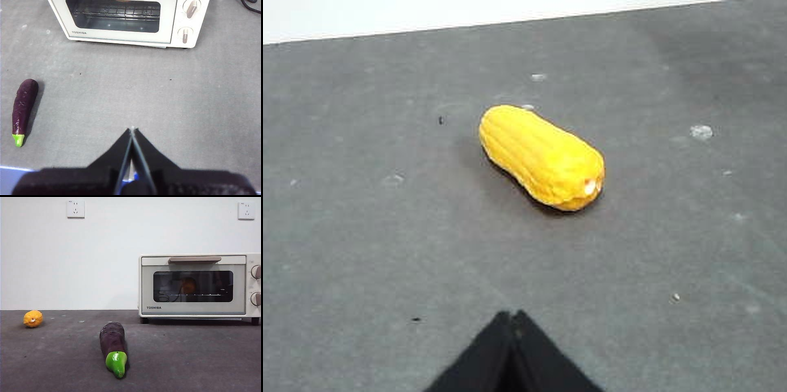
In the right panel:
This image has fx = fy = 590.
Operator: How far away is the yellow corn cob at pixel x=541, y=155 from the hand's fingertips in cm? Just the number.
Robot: 25.0
